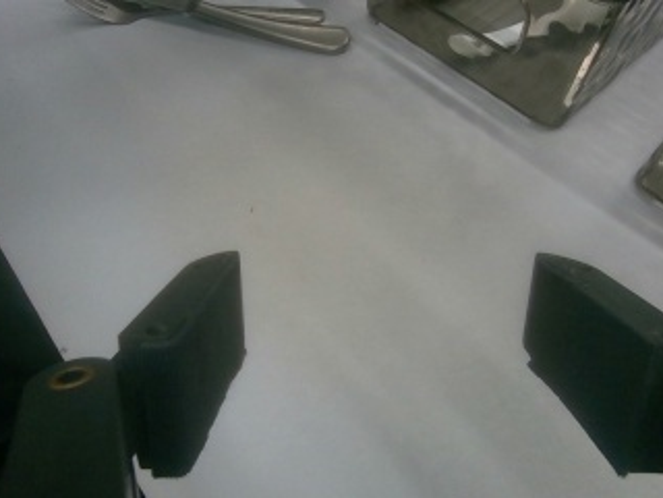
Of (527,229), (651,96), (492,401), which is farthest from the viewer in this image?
(651,96)

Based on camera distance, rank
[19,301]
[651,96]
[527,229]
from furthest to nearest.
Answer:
1. [19,301]
2. [651,96]
3. [527,229]

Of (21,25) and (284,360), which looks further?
(21,25)

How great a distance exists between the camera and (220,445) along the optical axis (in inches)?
7.26

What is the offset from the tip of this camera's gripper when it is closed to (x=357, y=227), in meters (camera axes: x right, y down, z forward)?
(0.001, -0.017, 0.114)

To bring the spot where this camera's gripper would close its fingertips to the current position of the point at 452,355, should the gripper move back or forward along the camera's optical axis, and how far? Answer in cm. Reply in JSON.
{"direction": "forward", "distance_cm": 8.1}

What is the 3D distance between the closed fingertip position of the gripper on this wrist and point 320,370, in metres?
0.096

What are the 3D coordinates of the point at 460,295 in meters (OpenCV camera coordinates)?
(0.059, 0.021, 0.205)

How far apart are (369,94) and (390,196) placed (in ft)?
0.242

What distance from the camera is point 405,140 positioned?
0.819 ft

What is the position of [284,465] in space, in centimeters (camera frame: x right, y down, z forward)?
(-1.8, 8.6, 17.9)

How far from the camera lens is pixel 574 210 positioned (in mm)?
220

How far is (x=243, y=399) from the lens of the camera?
0.192 meters

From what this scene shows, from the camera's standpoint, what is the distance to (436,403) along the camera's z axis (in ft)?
0.605

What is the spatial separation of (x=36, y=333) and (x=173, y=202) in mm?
120

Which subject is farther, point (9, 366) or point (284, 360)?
point (9, 366)

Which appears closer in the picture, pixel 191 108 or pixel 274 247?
pixel 274 247

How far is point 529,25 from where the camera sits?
20.8cm

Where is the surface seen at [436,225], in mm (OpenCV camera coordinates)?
(52, -12, 223)

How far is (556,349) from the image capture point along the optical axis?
0.089 m

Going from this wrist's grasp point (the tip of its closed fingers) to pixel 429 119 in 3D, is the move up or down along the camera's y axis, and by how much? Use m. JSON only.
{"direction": "up", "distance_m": 0.080}

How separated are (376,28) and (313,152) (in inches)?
4.28

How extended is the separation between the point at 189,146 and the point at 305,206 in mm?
81

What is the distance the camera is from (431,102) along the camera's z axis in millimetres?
260

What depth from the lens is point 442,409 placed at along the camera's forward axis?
183mm

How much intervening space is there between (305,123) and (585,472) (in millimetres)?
214
